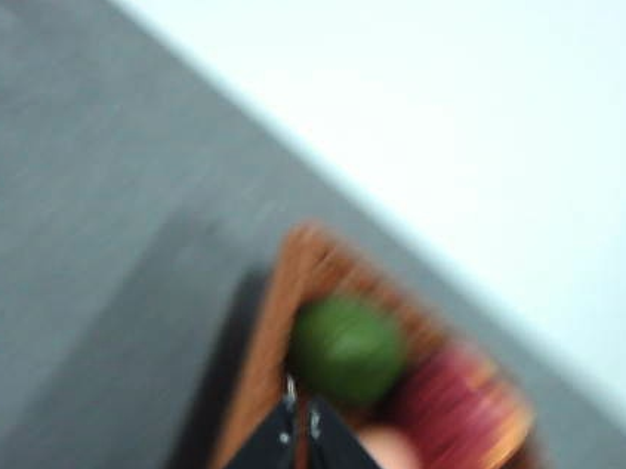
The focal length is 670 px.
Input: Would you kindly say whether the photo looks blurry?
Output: Yes, it does.
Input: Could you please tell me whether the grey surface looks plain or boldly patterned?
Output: Mostly plain
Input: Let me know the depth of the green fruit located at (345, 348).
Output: Its depth is about 0.350 metres.
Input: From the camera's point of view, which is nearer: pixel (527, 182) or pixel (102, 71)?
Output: It's pixel (102, 71).
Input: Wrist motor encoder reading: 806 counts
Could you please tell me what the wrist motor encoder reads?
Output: The wrist motor encoder reads 806 counts.
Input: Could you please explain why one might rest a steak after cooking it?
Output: Resting a steak helps it keep more of its juices when it is cut.
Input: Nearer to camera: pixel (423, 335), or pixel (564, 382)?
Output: Going with pixel (423, 335).
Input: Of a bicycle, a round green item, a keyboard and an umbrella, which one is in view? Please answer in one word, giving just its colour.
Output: Green
